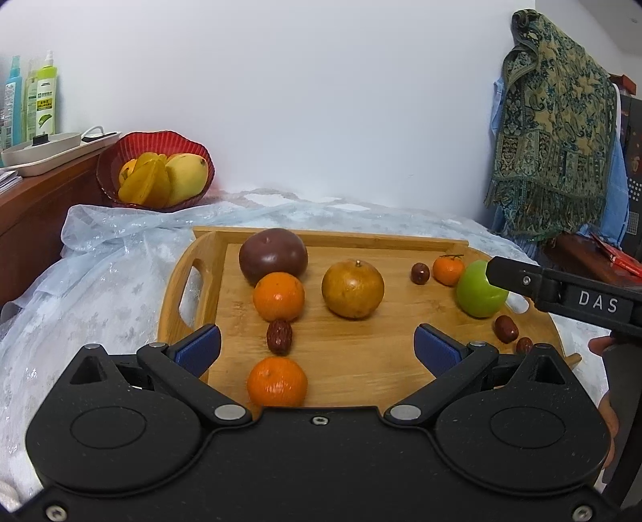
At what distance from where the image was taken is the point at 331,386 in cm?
19.6

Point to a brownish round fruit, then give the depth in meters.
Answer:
(352, 289), 0.240 meters

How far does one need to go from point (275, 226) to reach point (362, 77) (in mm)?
410

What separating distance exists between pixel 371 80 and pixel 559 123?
56.4 cm

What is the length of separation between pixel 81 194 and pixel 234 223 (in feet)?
0.920

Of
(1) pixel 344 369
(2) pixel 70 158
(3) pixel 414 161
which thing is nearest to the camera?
(1) pixel 344 369

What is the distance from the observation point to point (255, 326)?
0.239 m

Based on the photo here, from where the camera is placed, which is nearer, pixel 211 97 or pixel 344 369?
pixel 344 369

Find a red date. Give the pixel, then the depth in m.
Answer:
(279, 341), 0.208 m

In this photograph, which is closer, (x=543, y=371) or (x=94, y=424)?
(x=94, y=424)

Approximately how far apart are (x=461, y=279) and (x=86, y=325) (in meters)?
0.374

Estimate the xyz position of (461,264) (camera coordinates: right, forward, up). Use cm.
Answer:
(16.6, 32.4, -1.4)

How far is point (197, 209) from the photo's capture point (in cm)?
40.2

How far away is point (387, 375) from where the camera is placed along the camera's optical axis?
0.211 meters

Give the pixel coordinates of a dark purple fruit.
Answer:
[273, 262]

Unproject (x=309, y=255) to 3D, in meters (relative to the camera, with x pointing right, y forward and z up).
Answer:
(-0.012, 0.351, -0.003)

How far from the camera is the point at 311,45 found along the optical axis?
1.734 feet

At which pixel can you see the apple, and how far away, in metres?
(477, 292), 0.268 metres

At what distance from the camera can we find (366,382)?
8.02 inches

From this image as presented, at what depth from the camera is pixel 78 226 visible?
30.1cm

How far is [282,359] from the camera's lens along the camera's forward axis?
0.175 m
